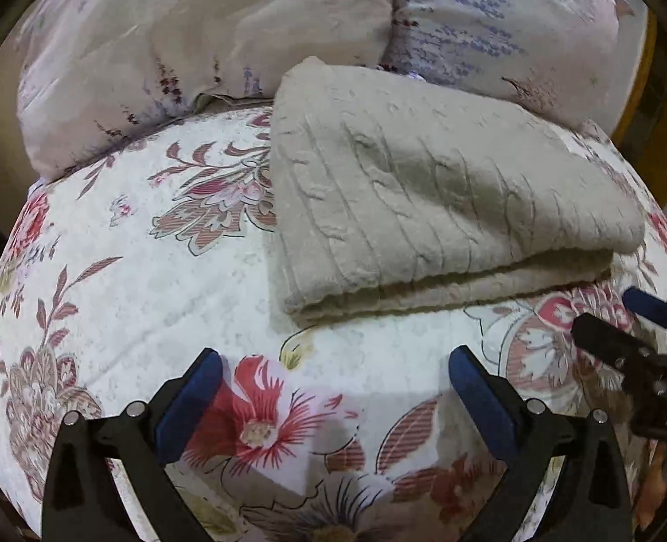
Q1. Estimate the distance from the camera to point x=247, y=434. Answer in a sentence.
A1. The distance between the lens and point x=247, y=434 is 0.125 m.

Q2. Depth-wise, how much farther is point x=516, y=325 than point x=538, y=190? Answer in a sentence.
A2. With point x=538, y=190 set to zero depth, point x=516, y=325 sits at 0.029 m.

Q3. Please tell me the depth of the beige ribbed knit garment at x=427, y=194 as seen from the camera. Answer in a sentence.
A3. The depth at the beige ribbed knit garment at x=427, y=194 is 0.137 m.

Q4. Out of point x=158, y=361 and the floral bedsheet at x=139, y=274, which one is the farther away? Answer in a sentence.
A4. Measured from the camera, the farther of point x=158, y=361 and the floral bedsheet at x=139, y=274 is the floral bedsheet at x=139, y=274.

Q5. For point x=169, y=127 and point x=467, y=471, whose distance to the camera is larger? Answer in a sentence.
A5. Depth comparison of point x=169, y=127 and point x=467, y=471: the farther is point x=169, y=127.

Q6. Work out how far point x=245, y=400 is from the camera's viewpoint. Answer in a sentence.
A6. In this image, the depth of point x=245, y=400 is roughly 0.133 m.

